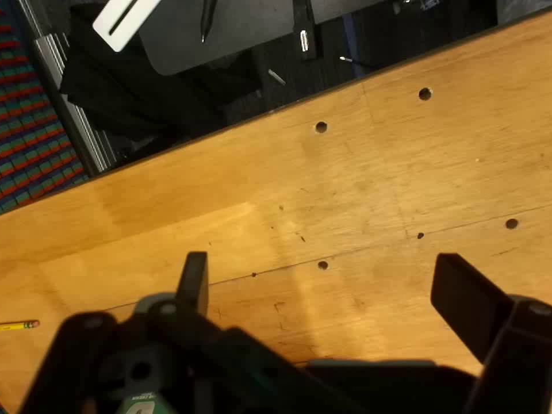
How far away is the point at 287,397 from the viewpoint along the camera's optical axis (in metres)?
0.076

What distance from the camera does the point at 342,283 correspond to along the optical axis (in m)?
0.412

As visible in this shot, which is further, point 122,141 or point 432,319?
point 122,141

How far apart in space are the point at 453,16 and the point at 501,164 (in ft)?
2.397

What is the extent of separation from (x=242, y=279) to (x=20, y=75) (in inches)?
35.82

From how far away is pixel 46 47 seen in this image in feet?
3.351

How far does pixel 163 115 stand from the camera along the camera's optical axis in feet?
3.142

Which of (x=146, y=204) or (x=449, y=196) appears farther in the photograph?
(x=146, y=204)

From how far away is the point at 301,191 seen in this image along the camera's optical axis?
377 mm

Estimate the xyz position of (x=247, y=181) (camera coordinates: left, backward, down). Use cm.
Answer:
(2.6, -38.2, -2.3)

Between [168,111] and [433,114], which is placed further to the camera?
[168,111]

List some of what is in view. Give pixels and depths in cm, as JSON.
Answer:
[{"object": "table", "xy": [229, 177], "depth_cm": 38.2}]

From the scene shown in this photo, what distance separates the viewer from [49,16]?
39.32 inches

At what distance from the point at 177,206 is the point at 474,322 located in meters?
0.312

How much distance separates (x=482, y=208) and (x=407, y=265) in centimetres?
7.9

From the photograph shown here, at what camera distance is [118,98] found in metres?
0.929

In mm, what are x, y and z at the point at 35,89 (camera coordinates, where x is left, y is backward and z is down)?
(612, -1032, -300)

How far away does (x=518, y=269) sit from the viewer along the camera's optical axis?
1.236 feet
